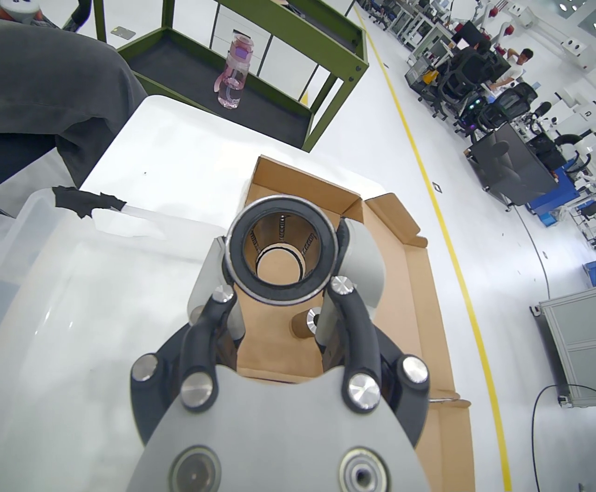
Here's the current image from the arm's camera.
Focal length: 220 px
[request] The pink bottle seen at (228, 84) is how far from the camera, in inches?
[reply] Close to 29.0 inches.
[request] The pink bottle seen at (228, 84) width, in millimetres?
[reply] Maybe 73 millimetres.
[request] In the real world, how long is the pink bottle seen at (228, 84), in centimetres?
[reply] I'd put the pink bottle seen at (228, 84) at 22.4 centimetres.
